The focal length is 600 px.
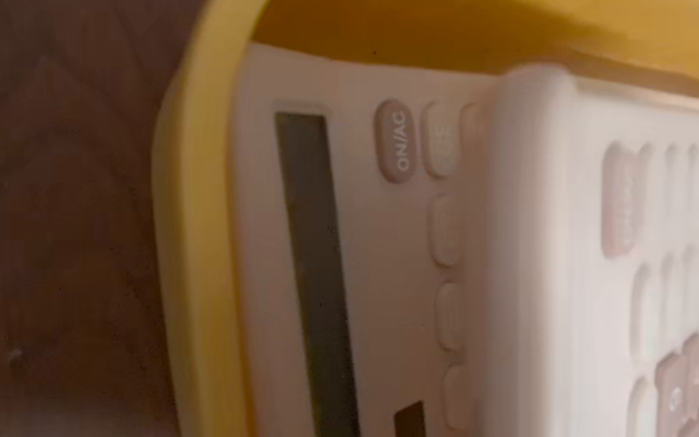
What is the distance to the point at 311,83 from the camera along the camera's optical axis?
132mm

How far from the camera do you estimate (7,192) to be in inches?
5.52

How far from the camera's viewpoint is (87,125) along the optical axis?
146 mm

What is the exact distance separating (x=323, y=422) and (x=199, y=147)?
0.203 ft

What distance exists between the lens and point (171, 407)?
0.504 ft

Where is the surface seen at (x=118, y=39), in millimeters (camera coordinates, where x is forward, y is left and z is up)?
(148, 44, 34)

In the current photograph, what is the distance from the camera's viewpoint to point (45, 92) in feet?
0.468

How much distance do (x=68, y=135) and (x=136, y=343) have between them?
4.2 centimetres

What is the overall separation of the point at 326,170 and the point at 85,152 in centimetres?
4.9

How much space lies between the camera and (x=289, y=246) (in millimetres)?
126

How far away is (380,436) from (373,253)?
39mm

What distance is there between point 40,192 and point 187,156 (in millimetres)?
66

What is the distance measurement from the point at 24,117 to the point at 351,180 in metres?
0.061

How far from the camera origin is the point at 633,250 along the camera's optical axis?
8.8cm

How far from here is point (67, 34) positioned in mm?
144

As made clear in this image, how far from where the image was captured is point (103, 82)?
14.7cm

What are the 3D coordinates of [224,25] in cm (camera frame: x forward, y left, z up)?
(9.0, 1.5, 2.3)

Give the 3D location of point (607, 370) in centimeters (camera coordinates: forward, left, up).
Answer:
(8.3, -3.8, -2.1)
